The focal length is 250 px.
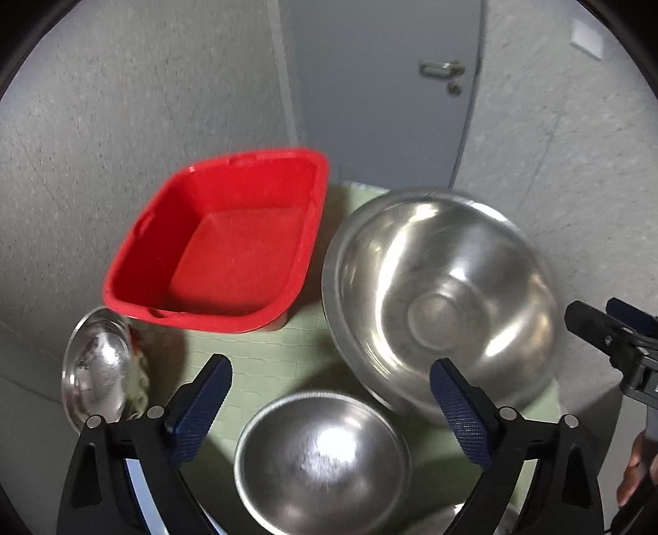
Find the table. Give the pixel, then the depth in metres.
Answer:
[263, 363], 0.274 metres

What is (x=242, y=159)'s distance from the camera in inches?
13.21

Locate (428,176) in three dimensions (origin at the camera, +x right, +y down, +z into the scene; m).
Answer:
(0.432, -0.439, 0.964)

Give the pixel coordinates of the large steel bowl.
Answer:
[441,304]

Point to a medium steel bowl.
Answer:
(322,465)

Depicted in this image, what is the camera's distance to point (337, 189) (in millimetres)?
402

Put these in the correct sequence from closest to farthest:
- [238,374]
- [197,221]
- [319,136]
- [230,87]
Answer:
[238,374] < [197,221] < [230,87] < [319,136]

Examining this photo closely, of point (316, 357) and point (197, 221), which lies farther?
point (197, 221)

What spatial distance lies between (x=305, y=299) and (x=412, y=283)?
13.2cm

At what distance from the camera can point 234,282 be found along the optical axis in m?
0.34

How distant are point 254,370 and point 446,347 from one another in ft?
0.72

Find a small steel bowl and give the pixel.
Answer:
(97, 366)

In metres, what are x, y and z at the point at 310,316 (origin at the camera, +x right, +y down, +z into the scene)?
(-0.020, 0.043, 0.298)

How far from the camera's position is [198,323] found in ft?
0.68

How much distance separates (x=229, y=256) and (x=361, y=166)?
1.09 meters

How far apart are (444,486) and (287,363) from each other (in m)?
0.23

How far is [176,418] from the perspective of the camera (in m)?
0.06

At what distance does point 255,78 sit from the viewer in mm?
901

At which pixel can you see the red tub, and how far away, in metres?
(223,243), 0.382 metres

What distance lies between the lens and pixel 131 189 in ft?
2.56

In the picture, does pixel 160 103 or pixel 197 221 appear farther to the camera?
pixel 160 103

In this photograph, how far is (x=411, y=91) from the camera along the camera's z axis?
71.1 centimetres
